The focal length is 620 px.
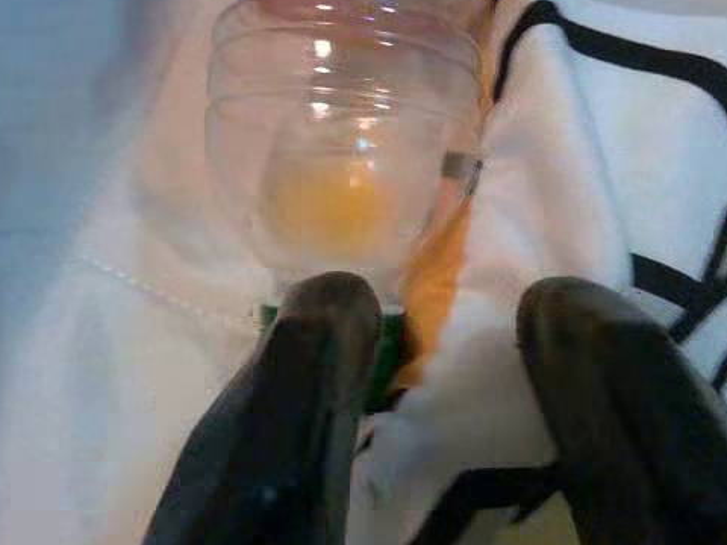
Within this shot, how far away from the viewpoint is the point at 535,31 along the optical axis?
117 mm

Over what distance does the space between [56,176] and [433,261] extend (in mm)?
96

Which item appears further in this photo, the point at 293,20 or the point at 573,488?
the point at 293,20

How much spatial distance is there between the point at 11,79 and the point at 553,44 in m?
0.13

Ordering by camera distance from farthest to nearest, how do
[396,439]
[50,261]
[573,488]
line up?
[50,261] > [396,439] > [573,488]

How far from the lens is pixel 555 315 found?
89mm

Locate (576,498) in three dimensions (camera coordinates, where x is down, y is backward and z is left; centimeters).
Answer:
(3.0, -8.0, -2.8)

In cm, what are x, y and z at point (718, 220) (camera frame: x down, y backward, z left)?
(-0.9, -10.7, -6.5)

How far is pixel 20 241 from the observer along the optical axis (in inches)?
5.84

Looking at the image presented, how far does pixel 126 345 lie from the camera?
0.451 ft

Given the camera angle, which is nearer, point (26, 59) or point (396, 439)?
point (396, 439)

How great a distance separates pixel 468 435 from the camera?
0.10m

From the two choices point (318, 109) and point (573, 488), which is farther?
point (318, 109)

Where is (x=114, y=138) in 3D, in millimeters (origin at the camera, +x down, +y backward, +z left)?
(-33, -154, 61)

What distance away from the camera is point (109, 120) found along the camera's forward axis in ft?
0.51

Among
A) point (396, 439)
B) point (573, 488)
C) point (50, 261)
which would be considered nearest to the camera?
point (573, 488)

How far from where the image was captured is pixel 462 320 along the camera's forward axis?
0.11m

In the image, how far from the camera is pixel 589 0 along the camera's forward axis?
11.8 centimetres

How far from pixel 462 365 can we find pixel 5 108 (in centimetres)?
13.1

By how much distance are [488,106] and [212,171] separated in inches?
2.41

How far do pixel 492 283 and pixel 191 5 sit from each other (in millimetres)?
111

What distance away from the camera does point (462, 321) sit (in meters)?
0.11

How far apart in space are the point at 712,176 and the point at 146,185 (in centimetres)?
12.3
